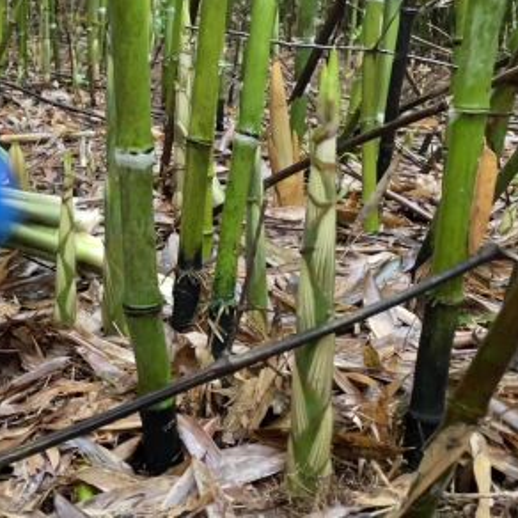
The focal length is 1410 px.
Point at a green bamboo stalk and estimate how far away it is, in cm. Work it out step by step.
Position in the image: (314, 304)
Endpoints: (307, 495), (332, 52)
Span in the image = √((332 − 307)² + (495 − 52)²) = 444 px
Actual span ≈ 27.4 cm
Depth = focal length × actual span ÷ span in the image = 1410 × 27.4 ÷ 444 = 87.0 cm
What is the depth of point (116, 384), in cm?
104.3
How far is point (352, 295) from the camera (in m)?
1.225
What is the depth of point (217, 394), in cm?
101.6
